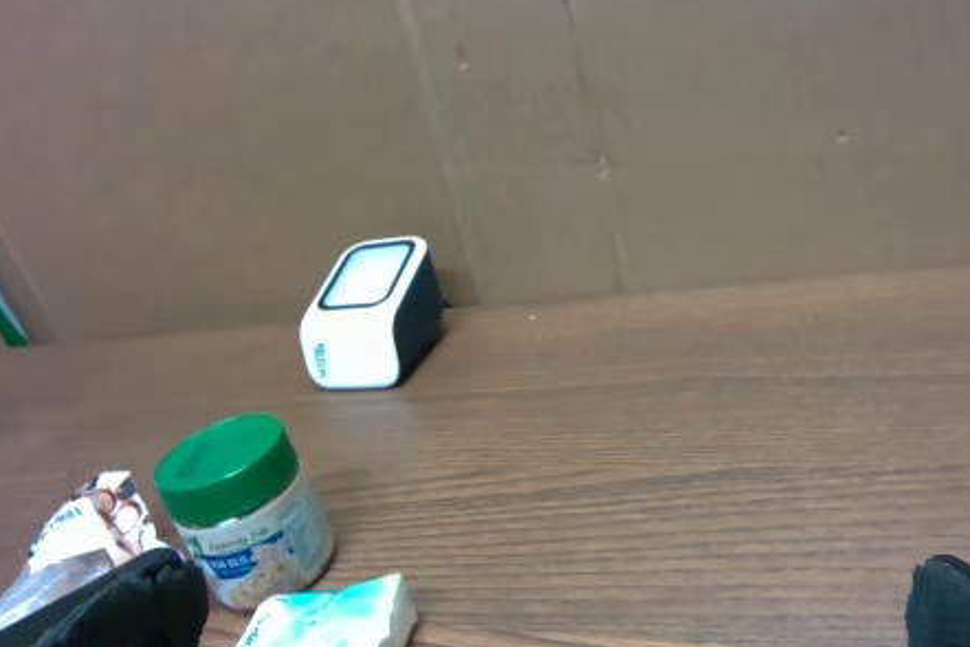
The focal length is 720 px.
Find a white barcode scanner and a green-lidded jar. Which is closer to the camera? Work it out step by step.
White barcode scanner: pixel (372, 320), depth ≈ 56.3 cm
Green-lidded jar: pixel (236, 491), depth ≈ 34.4 cm
Comparison: 34.4 < 56.3
Closer: green-lidded jar
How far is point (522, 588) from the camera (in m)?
0.351
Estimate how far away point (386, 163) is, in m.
0.666
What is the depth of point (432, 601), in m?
0.356
